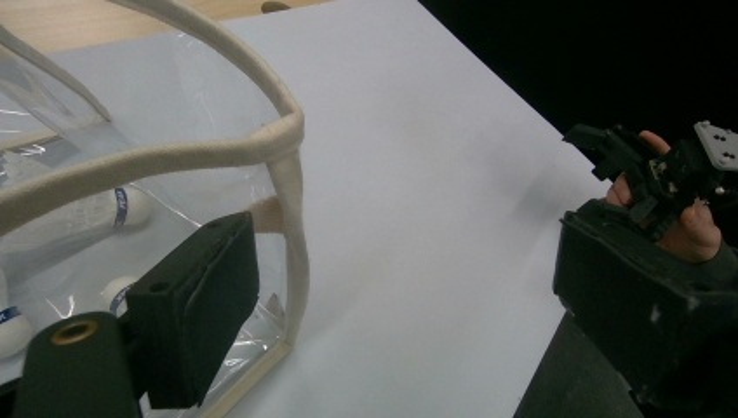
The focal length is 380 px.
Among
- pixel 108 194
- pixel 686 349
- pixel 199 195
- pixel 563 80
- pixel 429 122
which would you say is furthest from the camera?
pixel 563 80

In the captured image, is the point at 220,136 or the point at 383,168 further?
the point at 383,168

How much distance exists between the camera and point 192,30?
131mm

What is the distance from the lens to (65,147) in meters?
0.286

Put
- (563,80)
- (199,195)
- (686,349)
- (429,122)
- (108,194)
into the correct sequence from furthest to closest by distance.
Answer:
(563,80), (429,122), (199,195), (108,194), (686,349)

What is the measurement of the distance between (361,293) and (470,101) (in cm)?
35.3

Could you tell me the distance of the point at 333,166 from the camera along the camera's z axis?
0.382 metres

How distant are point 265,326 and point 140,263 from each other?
9.9 cm

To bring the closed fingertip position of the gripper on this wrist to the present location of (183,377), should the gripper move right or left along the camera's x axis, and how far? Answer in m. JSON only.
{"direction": "left", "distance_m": 0.042}

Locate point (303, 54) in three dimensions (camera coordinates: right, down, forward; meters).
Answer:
(-0.077, -0.185, 0.452)

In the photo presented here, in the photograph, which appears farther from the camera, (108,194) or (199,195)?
(199,195)

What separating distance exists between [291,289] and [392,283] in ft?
0.563

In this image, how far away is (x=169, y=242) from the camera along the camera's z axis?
28.2cm

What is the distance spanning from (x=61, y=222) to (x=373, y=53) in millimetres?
400

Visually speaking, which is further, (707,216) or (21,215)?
(707,216)

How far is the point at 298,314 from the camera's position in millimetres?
209

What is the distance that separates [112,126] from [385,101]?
289 millimetres

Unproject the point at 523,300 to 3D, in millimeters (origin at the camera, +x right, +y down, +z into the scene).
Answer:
(162, 96, 391)

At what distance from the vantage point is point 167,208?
295 millimetres

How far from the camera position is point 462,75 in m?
0.571

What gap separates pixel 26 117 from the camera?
0.285 meters

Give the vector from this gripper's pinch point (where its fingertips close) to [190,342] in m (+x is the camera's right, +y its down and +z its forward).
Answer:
(-0.042, 0.017, -0.047)

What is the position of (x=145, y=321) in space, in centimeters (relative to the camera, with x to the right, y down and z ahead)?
(-3.7, 1.9, 6.2)

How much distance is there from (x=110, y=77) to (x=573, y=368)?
0.511 metres

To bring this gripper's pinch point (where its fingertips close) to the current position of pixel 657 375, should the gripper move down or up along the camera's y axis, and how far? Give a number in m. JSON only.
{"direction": "down", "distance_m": 0.022}

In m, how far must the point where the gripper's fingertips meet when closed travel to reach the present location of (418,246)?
0.265

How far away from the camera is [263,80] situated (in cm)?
11.9
